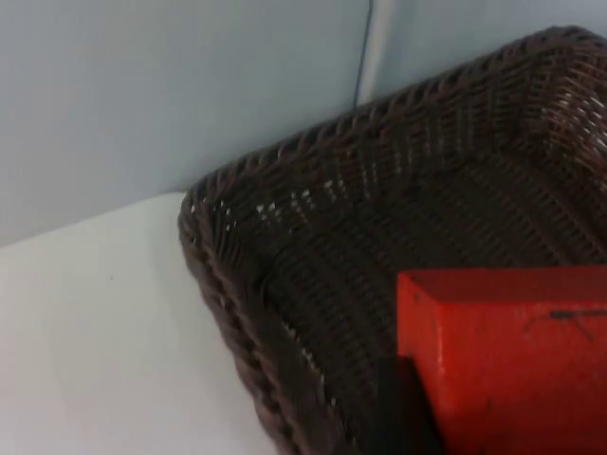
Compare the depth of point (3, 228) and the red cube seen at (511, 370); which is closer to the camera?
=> red cube seen at (511, 370)
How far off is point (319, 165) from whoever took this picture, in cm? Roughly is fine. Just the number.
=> 32
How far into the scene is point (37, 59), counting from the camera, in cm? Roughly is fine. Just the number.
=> 25
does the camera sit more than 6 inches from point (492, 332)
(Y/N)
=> N
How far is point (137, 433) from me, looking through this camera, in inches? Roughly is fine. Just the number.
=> 12
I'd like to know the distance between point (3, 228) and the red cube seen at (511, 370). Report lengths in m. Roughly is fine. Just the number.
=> 0.32
